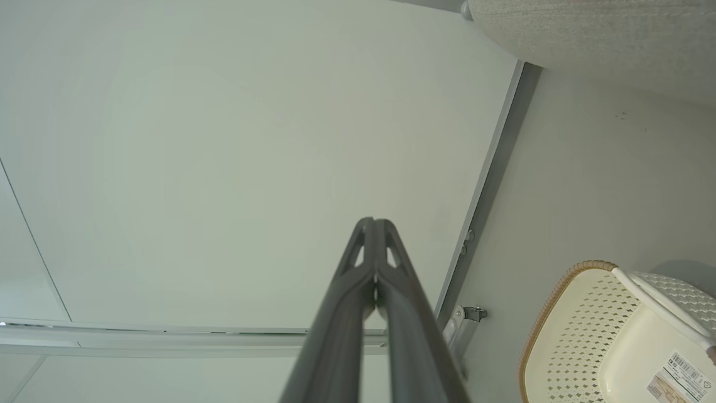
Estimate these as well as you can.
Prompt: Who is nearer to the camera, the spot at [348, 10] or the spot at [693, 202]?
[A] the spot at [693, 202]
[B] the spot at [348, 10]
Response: A

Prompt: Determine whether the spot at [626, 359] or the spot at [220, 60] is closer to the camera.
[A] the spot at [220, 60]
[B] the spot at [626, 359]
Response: B

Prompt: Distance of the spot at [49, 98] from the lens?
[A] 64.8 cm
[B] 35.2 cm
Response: A

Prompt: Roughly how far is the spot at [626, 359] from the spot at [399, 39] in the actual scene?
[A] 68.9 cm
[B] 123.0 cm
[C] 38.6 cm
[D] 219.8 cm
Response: A

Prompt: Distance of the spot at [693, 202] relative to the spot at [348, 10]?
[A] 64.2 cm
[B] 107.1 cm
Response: A

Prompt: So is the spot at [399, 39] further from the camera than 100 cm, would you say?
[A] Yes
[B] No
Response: B

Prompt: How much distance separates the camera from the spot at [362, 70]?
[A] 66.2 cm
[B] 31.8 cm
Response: A

